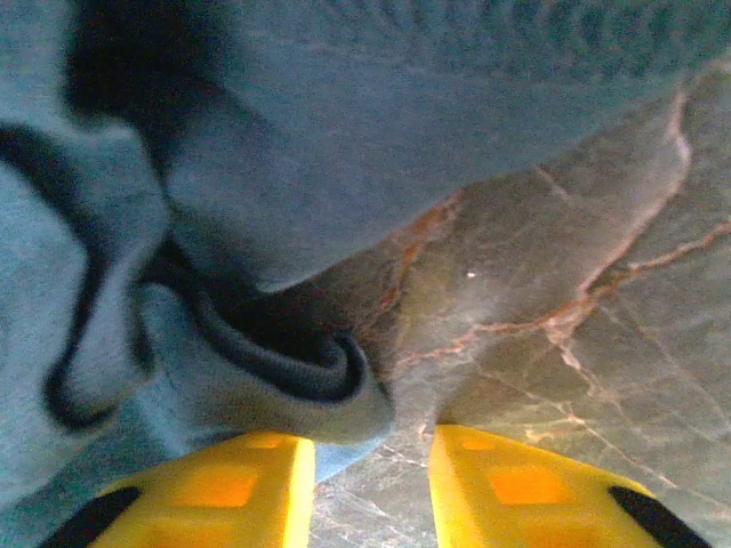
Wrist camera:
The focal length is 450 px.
* **the spot at x=336, y=360 distance from the spot at x=432, y=387 (cm):** 1.8
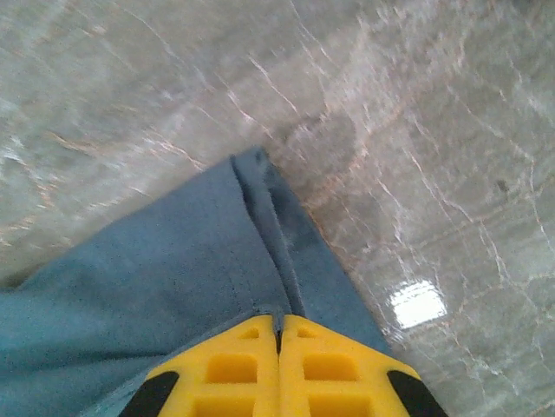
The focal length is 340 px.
* **the spot at x=339, y=202 distance from the spot at x=458, y=181 (cm):** 4.5
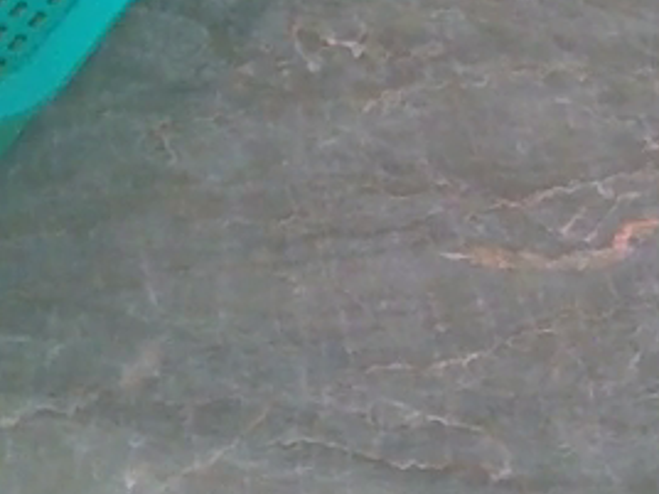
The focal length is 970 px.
* **the spot at x=502, y=473 distance from the spot at x=350, y=278 (cm):** 10.7
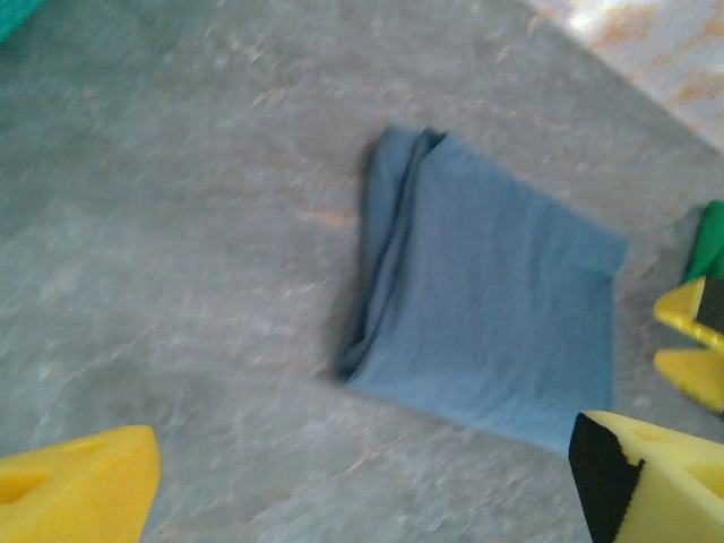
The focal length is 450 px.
* **the spot at x=578, y=63 distance from the spot at x=88, y=286 (cm):** 51.5
